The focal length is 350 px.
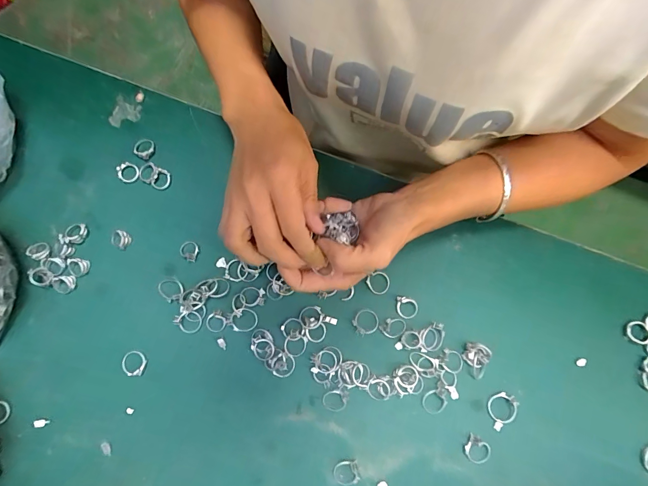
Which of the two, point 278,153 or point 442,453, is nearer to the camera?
point 278,153

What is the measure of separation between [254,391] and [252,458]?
0.06m

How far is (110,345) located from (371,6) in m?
0.35

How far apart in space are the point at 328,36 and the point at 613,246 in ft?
4.37

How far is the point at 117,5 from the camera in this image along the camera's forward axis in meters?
1.30

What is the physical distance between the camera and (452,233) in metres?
0.35

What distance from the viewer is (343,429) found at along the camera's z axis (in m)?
0.32

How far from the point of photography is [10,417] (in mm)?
313

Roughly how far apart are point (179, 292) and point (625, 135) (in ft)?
1.32

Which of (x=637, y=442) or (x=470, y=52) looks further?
(x=637, y=442)

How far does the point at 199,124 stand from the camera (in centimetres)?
37.3

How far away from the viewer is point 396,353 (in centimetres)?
33.3

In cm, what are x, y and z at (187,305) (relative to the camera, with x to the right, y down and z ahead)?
(-12.7, 5.8, 32.8)

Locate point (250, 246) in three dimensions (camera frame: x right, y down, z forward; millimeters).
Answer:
(-52, 2, 247)

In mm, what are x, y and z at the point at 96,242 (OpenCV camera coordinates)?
(-223, -1, 346)

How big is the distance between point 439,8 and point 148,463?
40.4 centimetres

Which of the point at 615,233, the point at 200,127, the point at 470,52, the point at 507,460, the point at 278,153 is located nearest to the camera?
the point at 470,52

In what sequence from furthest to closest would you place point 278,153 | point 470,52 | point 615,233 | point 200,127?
1. point 615,233
2. point 200,127
3. point 278,153
4. point 470,52

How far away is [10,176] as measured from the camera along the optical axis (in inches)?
14.11

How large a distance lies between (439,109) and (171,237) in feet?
0.89

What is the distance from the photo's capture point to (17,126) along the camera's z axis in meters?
0.36

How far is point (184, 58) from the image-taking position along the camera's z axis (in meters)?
1.24
